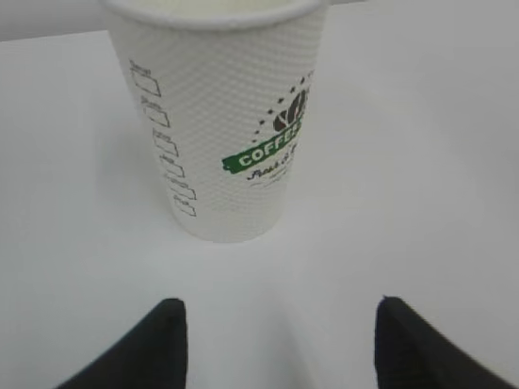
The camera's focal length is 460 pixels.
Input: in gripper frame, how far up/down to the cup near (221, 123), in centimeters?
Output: 4.4 centimeters up.
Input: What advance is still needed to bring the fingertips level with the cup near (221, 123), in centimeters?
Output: 5.6 centimeters.
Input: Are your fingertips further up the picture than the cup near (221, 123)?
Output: No.
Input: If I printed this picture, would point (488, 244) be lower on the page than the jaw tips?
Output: No.
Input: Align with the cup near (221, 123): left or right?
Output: Left.
